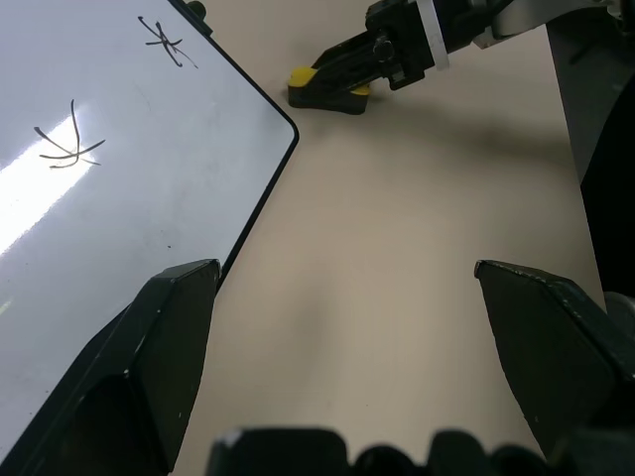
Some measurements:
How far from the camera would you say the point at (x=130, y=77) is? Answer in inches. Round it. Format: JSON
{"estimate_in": 9}
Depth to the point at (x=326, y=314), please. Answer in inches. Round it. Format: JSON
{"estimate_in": 9}
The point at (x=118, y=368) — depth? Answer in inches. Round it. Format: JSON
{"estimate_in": 2}
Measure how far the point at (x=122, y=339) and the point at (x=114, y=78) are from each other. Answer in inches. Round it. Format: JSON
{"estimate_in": 8}
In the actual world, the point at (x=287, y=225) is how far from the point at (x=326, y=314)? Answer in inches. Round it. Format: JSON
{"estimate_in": 3}
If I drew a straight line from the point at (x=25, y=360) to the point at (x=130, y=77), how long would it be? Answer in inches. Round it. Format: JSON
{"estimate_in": 6}
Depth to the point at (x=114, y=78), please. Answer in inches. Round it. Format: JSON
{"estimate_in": 8}
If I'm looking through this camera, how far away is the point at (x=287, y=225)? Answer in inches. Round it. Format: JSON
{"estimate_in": 10}
